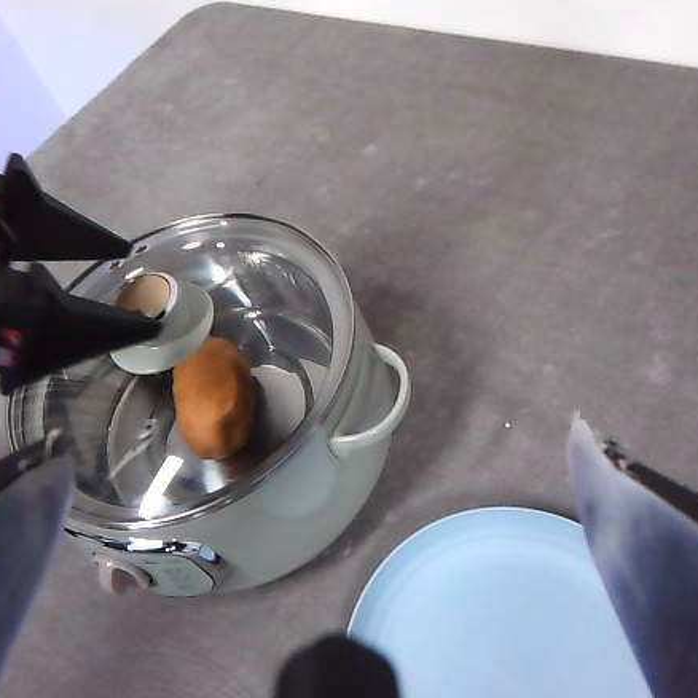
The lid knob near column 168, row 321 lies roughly 33.5 centimetres from the fingertips.
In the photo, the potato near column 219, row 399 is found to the left of the gripper.
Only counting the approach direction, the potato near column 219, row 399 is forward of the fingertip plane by 31.2 centimetres.
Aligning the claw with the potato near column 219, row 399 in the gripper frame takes 7.1 centimetres to the left and 15.5 centimetres down.
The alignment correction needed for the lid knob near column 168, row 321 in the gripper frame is 9.9 centimetres to the left and 9.6 centimetres down.
